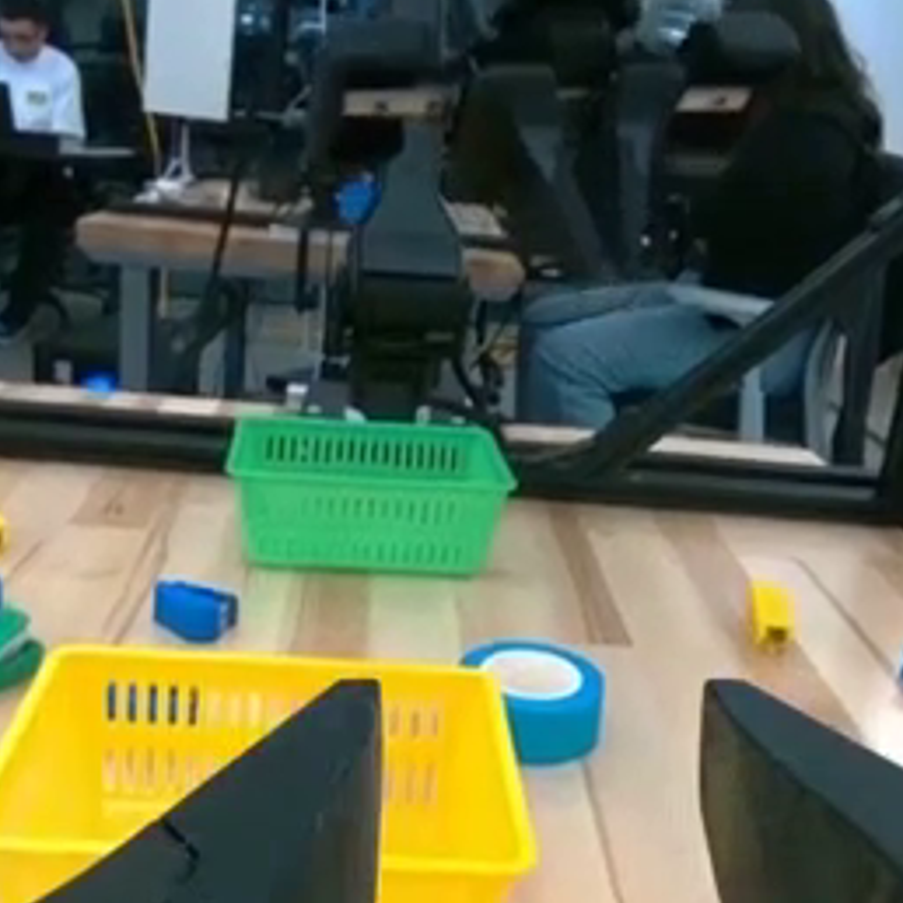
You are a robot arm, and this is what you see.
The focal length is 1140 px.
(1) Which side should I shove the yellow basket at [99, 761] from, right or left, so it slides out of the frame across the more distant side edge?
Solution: Left.
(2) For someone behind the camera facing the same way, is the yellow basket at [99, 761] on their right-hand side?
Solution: No.
